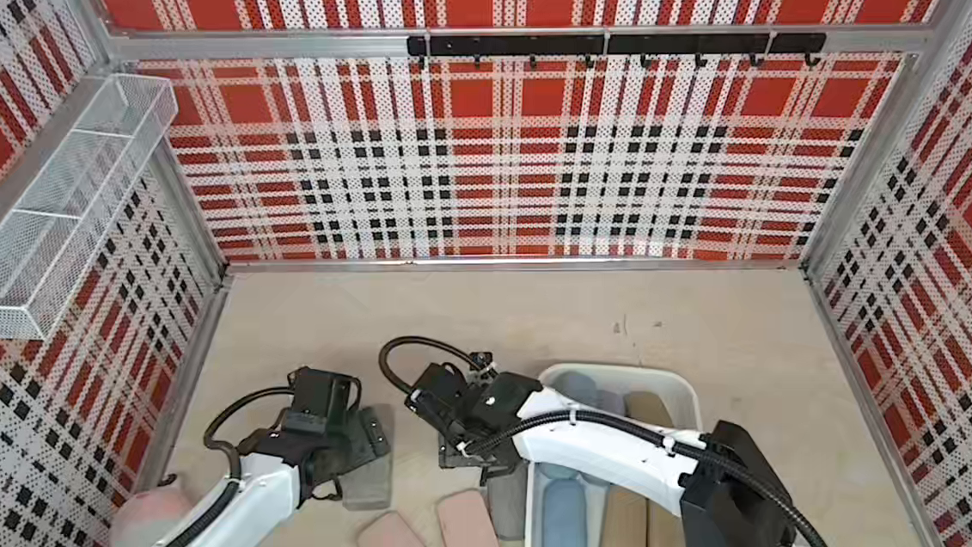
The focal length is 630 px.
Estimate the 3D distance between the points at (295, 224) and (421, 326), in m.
0.328
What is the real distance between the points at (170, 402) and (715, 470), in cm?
93.7
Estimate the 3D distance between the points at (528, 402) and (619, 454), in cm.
11.3
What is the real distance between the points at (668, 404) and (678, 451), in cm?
48.3
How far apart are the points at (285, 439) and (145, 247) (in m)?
0.607
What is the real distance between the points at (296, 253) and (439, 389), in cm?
70.7
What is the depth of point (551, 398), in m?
0.628
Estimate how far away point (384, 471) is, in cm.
92.7
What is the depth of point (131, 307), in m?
1.004
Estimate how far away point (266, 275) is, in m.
1.244
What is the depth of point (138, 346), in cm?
102.2
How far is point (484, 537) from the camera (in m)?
0.869
